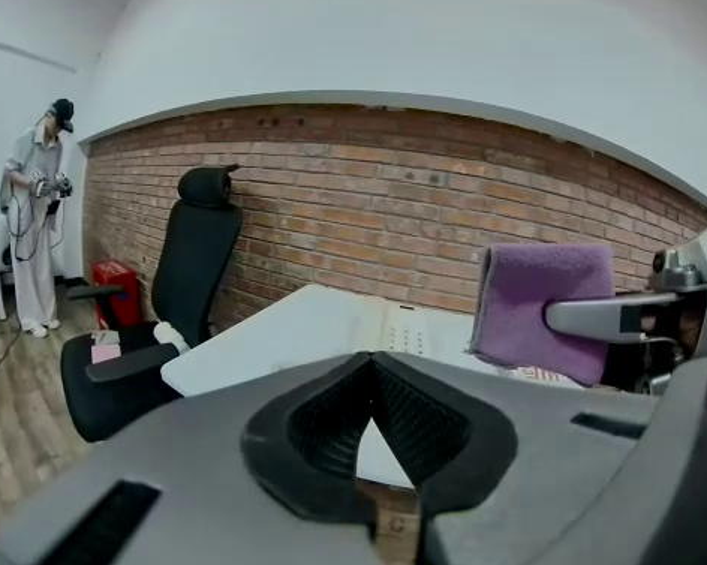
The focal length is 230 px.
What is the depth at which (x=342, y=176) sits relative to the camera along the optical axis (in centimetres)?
75.4

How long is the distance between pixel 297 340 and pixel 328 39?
3.111 feet

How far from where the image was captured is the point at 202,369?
0.346 metres

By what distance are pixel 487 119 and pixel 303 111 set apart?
2.266 ft

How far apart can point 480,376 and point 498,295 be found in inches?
4.91

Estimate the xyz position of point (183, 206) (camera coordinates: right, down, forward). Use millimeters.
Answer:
(-722, -294, 796)

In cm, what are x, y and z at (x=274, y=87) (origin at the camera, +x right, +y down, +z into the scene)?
(-29.0, -66.8, 59.4)

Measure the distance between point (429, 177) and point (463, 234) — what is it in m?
0.230

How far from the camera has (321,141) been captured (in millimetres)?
740

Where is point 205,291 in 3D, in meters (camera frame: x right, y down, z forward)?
(-0.478, 0.042, 0.677)

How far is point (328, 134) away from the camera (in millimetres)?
727

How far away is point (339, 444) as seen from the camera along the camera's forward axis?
84 millimetres

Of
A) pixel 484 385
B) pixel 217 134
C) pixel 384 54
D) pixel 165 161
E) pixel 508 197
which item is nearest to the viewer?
pixel 484 385

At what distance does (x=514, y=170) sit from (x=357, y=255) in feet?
2.106

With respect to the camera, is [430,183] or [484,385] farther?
[430,183]

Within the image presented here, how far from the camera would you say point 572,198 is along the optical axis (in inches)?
22.60

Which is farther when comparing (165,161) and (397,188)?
(165,161)

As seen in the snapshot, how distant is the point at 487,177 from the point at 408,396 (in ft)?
2.655

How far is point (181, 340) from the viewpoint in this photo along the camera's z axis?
2.487 ft

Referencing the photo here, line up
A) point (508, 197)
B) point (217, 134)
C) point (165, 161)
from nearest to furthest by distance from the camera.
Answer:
point (508, 197) < point (217, 134) < point (165, 161)

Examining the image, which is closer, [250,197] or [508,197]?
[508,197]

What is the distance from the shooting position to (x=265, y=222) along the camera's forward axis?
86.8 centimetres

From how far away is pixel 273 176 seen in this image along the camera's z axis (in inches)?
32.14
